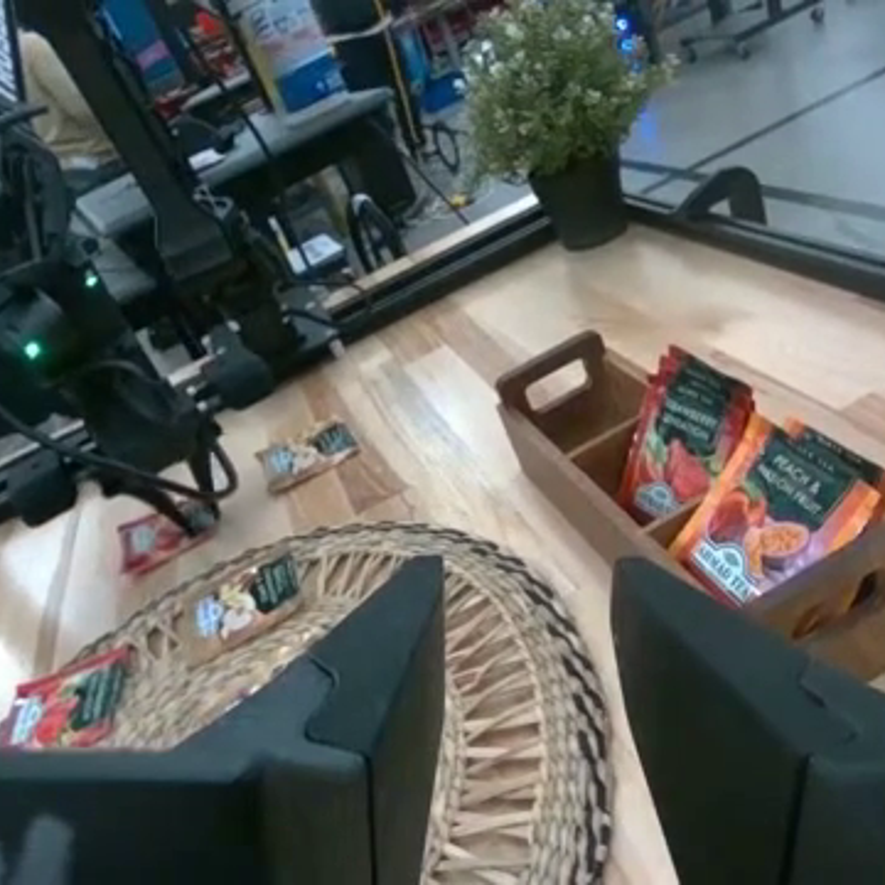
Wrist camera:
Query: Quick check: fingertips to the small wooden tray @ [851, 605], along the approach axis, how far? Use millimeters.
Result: About 157 millimeters.
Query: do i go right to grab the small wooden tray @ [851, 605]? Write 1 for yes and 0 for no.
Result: 1
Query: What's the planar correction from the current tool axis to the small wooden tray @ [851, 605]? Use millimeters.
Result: 136 millimeters right / 101 millimeters down.
